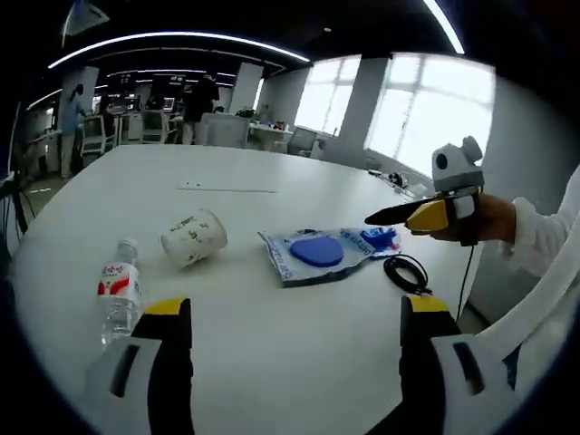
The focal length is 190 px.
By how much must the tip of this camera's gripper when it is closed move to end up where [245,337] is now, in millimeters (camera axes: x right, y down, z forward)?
(-54, 86, 52)

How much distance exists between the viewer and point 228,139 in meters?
1.520

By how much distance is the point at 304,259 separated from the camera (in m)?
0.311

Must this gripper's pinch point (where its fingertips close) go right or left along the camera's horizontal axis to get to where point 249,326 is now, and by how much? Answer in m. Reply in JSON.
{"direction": "left", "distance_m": 0.051}

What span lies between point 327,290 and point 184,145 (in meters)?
0.969

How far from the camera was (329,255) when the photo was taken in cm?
33.2

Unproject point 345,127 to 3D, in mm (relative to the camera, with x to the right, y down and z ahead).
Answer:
(868, -1534, 3008)

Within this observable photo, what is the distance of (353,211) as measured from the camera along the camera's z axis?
1.962ft

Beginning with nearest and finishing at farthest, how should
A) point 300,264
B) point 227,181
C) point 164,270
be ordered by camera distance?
1. point 164,270
2. point 300,264
3. point 227,181

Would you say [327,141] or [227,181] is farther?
[327,141]

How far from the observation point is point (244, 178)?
0.598 m

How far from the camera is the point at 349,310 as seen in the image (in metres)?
0.248

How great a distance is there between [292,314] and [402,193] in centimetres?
127.0

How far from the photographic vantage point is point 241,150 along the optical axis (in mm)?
952

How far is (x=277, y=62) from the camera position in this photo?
4261 mm

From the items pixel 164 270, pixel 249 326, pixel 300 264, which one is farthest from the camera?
pixel 300 264

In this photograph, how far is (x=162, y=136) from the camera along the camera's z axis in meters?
2.009

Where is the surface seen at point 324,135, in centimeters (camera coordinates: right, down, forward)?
(56.3, -155.3, 346.7)

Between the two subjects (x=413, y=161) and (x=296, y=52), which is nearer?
(x=413, y=161)

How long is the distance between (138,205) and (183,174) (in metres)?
0.224

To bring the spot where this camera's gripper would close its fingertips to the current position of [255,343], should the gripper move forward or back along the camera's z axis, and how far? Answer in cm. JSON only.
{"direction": "forward", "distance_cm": 4.9}

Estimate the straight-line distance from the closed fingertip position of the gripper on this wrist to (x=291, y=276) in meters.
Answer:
0.146

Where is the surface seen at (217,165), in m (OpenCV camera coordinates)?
(-0.290, -0.186, 0.654)

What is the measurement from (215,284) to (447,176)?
347mm

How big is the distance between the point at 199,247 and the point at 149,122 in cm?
282.9

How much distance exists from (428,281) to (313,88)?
4695mm

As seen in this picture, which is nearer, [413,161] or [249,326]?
[249,326]
